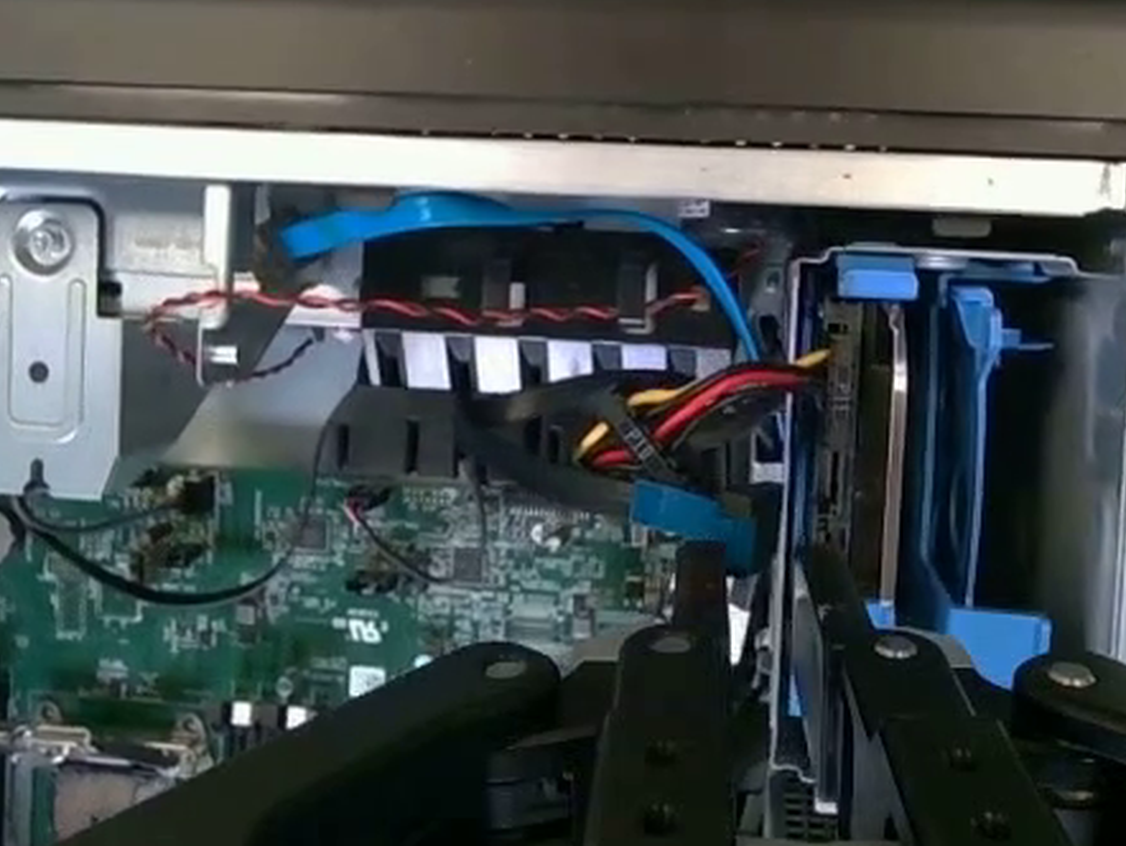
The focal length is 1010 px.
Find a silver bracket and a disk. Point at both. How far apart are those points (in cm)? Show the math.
Silver bracket: at (39, 350), depth ≈ 28.7 cm
Disk: at (862, 444), depth ≈ 22.0 cm
Difference across the image ≈ 22.6 cm
Depth difference = 28.7 - 22.0 = 6.7 cm
Total distance = √(difference across the image² + depth difference²) = √(22.6² + 6.7²) = 23.6 cm
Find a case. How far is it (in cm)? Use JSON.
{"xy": [536, 34], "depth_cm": 20.2}
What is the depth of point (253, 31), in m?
0.207
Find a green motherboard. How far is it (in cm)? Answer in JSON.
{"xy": [332, 556], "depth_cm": 36.9}
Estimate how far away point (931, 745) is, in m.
0.084
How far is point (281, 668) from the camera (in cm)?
37.2
